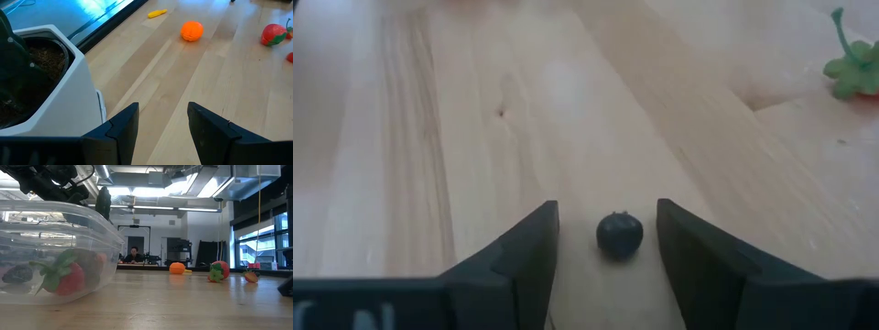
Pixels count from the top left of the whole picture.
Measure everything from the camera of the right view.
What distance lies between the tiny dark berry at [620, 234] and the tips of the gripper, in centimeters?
~2.2 cm

